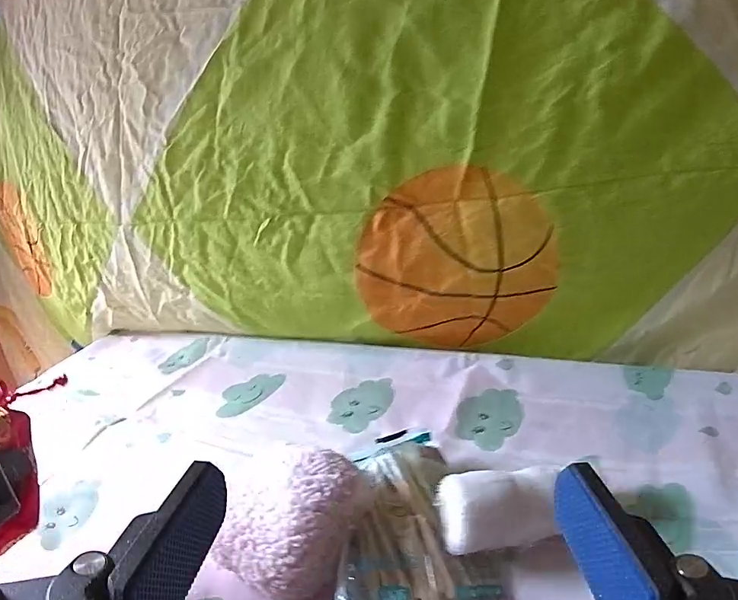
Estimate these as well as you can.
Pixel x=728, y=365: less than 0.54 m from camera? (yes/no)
yes
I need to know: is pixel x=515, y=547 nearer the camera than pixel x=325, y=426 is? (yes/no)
yes
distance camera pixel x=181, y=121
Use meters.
0.346 m
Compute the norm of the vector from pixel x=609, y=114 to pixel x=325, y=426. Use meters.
0.271 m
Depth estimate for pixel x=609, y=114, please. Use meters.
0.239 m
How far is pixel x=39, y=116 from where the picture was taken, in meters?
0.408 m
